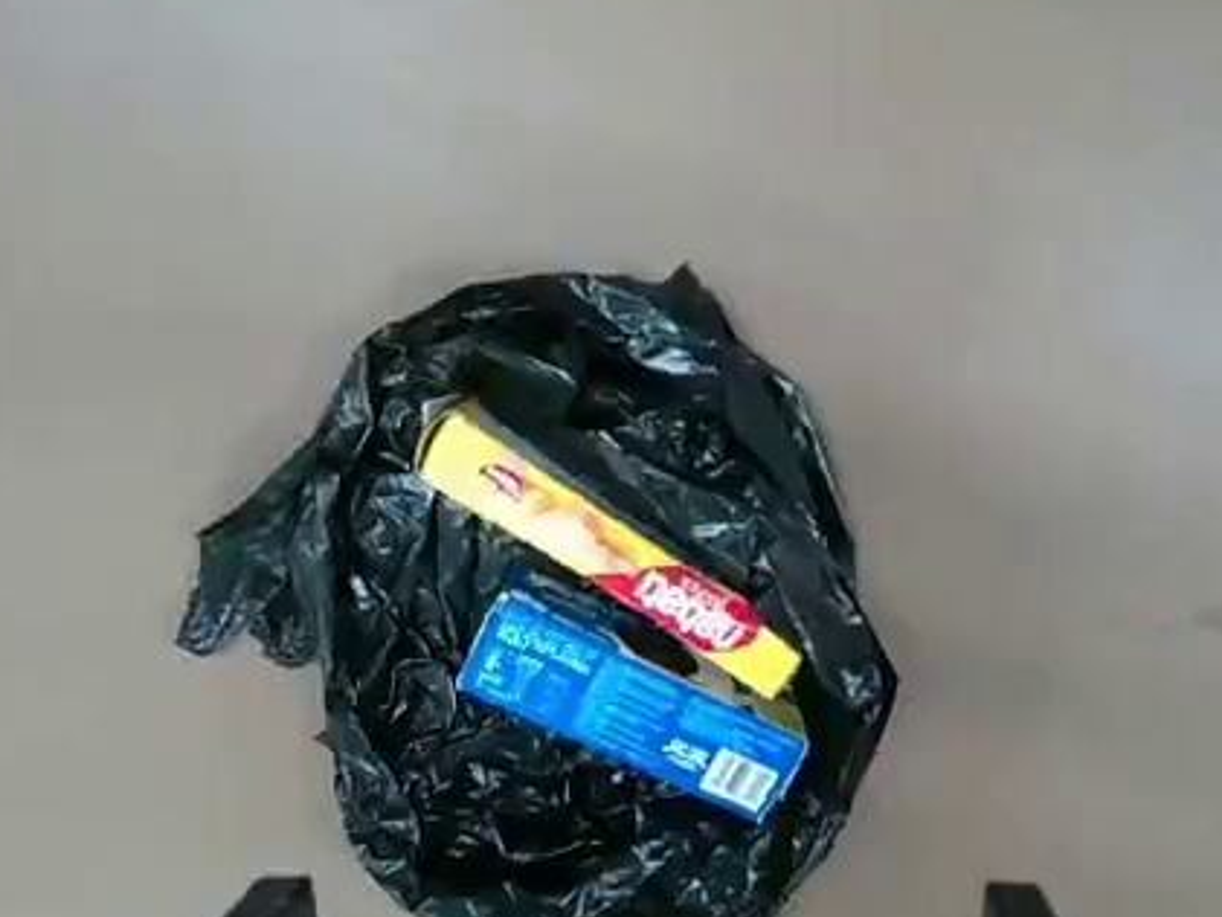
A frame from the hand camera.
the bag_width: 0.33 m
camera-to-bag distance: 0.64 m
